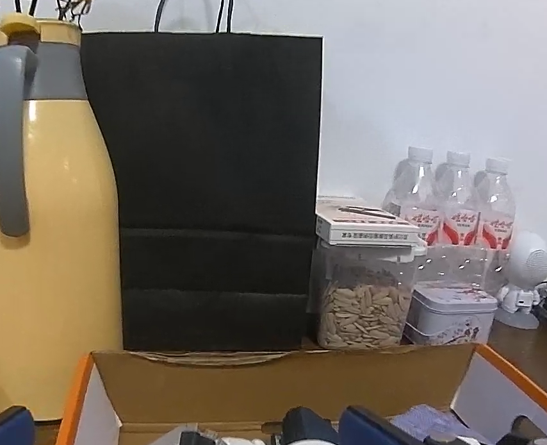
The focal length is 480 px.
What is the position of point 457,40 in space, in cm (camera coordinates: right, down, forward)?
(26.1, -25.5, 59.9)

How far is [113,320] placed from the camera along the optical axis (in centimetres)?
36.4

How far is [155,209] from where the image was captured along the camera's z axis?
1.519ft

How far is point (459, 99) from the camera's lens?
61.7 centimetres

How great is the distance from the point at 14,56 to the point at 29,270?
5.79 inches

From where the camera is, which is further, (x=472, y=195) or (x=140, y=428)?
(x=472, y=195)

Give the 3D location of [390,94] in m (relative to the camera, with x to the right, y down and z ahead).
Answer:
(0.155, -0.167, 0.597)

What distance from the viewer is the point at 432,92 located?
0.607m

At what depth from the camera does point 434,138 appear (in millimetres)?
621

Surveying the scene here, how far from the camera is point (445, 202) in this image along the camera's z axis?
0.607 meters

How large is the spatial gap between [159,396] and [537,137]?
64.9 centimetres

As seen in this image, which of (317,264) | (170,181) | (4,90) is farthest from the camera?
(317,264)

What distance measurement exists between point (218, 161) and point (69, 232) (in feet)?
0.611

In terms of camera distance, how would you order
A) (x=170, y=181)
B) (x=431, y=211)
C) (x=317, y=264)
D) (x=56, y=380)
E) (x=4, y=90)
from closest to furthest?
(x=4, y=90), (x=56, y=380), (x=170, y=181), (x=317, y=264), (x=431, y=211)

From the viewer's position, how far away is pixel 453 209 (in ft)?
1.960

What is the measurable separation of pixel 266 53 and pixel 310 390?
30.8cm

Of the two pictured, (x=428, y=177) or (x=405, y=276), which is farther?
(x=428, y=177)

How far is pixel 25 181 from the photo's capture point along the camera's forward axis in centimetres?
28.9

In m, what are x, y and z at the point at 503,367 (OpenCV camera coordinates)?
(0.192, 0.108, 0.346)

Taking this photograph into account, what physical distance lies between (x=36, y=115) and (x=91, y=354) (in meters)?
0.175

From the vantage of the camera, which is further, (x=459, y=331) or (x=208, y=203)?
(x=459, y=331)

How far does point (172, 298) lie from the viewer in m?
0.472

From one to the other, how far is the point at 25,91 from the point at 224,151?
20.7cm
